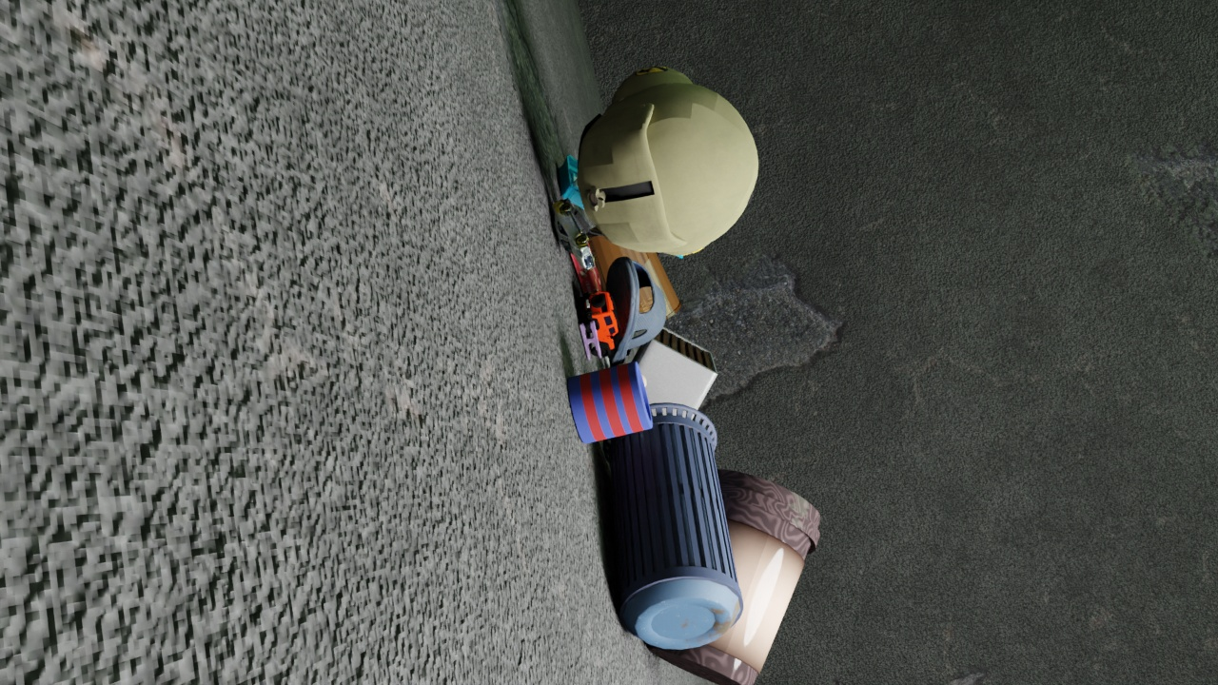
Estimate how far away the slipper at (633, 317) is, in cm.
127.9
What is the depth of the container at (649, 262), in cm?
145.2
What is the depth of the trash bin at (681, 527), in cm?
97.6
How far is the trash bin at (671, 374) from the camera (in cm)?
141.8
